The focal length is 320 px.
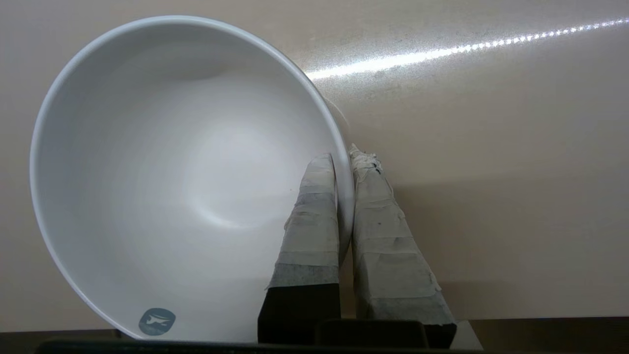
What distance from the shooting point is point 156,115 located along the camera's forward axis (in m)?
0.146

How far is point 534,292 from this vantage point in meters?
0.147

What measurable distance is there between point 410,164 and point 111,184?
13.8 cm

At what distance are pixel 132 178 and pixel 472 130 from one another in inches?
6.27

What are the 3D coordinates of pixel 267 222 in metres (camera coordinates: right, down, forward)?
(-0.025, 0.024, 0.168)

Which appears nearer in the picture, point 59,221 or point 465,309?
point 59,221

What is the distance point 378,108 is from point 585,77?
8.7 centimetres

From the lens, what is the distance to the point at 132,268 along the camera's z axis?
143 mm

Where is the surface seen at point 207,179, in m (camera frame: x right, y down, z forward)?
(-0.057, 0.002, 0.168)

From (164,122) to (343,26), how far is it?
95 millimetres

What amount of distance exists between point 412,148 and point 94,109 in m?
0.137

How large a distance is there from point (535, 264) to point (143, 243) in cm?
18.4

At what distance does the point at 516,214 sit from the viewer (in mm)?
143

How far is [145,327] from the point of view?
5.19 inches

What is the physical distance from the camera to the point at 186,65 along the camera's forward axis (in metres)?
0.130

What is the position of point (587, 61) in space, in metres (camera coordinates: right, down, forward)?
(0.114, -0.048, 0.131)

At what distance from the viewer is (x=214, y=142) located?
0.163 metres

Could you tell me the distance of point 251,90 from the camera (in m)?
0.142

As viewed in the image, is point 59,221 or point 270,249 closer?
point 59,221

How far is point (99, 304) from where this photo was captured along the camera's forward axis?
0.417 feet
